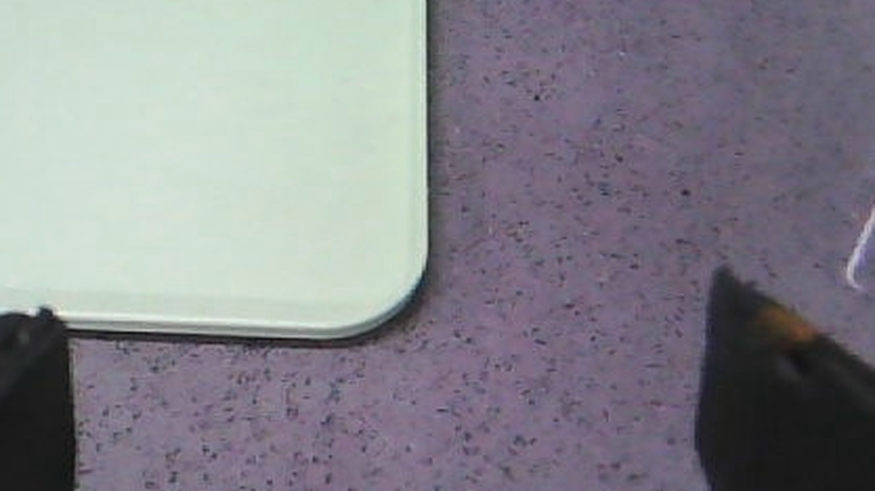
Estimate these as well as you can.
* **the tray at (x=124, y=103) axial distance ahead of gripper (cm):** 27.9
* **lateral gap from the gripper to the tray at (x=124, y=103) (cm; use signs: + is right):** -9.7
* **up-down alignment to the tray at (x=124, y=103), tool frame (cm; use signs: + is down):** 7.4
